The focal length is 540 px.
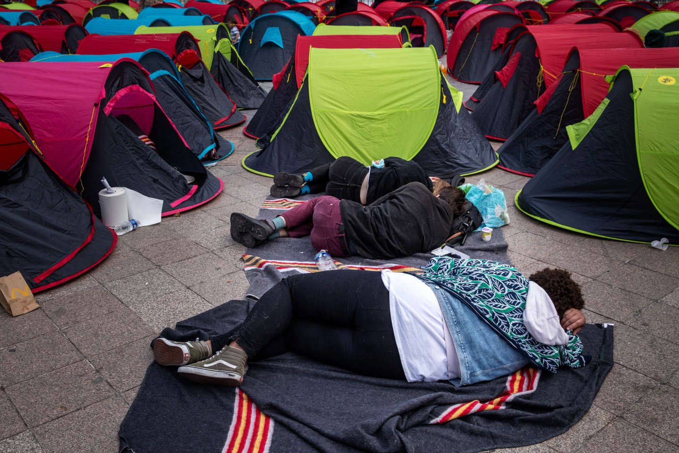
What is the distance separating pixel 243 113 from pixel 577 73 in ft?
18.7

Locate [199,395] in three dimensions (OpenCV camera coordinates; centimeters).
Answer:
(-71, 86, 272)

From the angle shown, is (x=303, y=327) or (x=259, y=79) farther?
(x=259, y=79)

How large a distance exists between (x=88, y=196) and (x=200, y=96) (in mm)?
3978

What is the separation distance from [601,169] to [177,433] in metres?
4.31

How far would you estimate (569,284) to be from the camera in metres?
2.77

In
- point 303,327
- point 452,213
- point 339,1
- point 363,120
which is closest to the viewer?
point 303,327

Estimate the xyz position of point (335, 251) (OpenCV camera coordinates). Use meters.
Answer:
(-0.03, 0.20, 4.32)

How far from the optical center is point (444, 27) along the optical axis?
17.1 meters

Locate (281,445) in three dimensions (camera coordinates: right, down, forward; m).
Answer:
(-0.26, 1.00, 2.45)

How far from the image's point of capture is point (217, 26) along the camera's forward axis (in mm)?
10984

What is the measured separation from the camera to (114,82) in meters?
5.26

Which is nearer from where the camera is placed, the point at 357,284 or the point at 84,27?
the point at 357,284

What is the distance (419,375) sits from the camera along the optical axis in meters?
2.78

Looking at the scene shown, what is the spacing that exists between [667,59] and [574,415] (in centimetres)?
529

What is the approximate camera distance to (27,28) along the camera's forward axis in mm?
13258

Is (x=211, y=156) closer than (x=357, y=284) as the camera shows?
No

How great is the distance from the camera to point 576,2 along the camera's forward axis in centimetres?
1953

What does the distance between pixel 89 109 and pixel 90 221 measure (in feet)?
3.67

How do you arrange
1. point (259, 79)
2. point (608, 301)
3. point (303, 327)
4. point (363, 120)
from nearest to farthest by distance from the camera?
1. point (303, 327)
2. point (608, 301)
3. point (363, 120)
4. point (259, 79)

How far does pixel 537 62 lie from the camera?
25.2ft

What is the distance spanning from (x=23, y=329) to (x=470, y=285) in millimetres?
2701

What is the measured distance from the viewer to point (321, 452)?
2.41m
